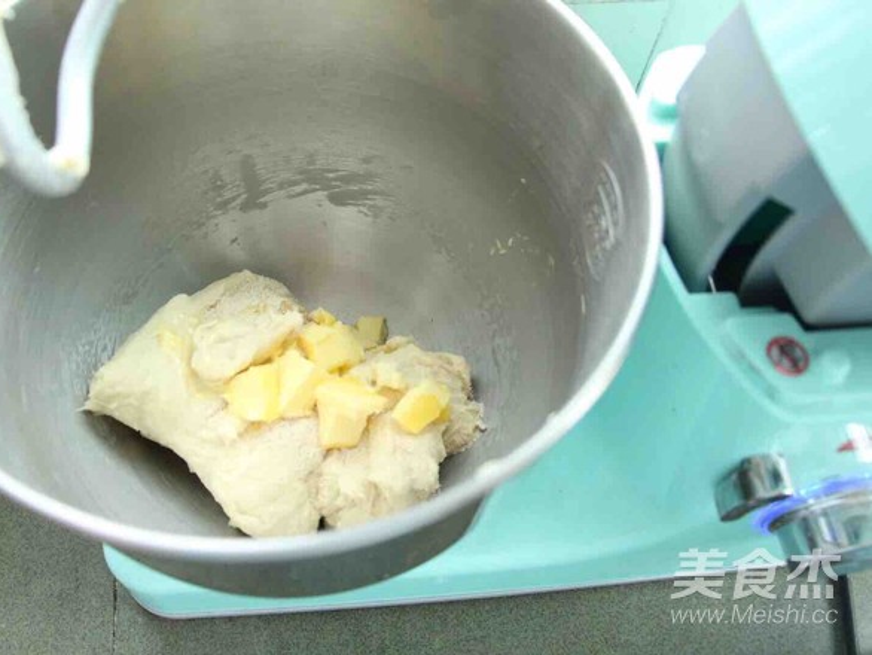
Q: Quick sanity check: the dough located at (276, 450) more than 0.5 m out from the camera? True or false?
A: false
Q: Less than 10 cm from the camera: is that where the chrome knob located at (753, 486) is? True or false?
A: false
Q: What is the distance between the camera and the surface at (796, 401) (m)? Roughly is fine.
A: 0.34 m
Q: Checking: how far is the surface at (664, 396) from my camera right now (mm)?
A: 380 mm
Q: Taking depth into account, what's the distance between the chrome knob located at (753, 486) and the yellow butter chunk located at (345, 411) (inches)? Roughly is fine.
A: 5 in
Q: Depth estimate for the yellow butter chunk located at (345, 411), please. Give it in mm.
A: 389 mm
